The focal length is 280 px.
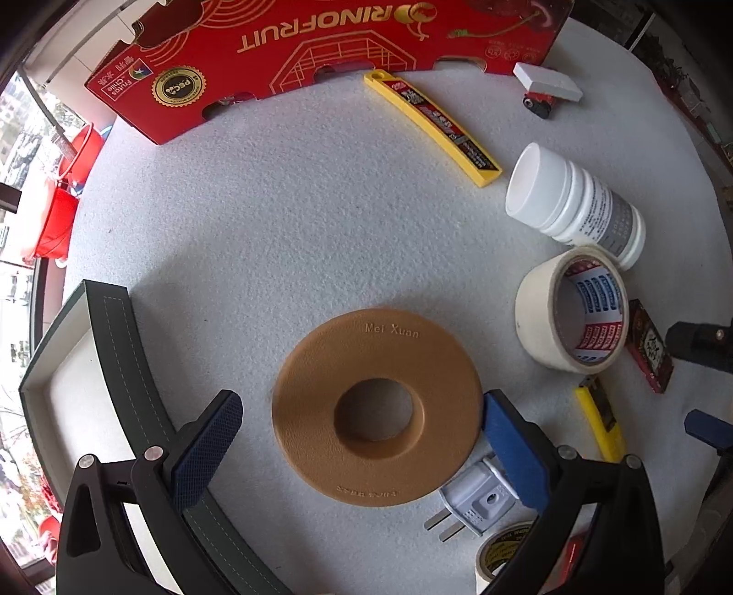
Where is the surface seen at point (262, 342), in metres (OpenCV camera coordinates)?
(-0.044, 0.014, 0.123)

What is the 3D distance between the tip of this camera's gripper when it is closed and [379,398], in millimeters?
16

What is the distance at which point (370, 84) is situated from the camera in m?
0.129

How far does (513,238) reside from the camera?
4.64 inches

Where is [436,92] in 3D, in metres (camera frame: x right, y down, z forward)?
(0.047, -0.133, 0.127)

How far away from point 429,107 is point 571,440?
19.3cm

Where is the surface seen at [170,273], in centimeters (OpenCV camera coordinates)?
(-10.5, -2.2, 13.0)

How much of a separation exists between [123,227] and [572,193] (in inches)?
10.01

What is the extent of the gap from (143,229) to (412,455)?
19.5 centimetres

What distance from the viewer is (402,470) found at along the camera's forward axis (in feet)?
0.319

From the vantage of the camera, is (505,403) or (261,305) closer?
(505,403)

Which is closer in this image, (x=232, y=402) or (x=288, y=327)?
(x=232, y=402)

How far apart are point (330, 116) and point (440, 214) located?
85 millimetres

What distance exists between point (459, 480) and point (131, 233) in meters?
0.240

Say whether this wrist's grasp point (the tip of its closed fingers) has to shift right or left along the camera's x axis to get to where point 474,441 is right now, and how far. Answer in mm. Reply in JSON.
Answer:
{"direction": "right", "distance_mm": 46}

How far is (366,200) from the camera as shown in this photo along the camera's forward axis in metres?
0.125

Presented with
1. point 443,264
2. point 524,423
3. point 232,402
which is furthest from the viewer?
point 443,264

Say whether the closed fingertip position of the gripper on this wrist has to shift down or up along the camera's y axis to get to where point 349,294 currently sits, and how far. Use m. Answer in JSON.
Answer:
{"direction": "up", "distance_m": 0.042}

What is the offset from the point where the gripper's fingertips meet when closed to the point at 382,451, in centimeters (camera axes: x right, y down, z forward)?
(1.0, 2.2, -2.6)

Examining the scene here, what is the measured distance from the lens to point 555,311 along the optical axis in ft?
0.285

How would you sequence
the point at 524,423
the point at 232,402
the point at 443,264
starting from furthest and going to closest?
the point at 443,264
the point at 232,402
the point at 524,423

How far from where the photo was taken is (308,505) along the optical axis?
0.377 feet

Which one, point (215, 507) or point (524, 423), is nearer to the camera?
point (524, 423)

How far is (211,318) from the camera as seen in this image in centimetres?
12.6

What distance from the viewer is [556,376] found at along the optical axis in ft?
0.363

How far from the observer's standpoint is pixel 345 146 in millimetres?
128
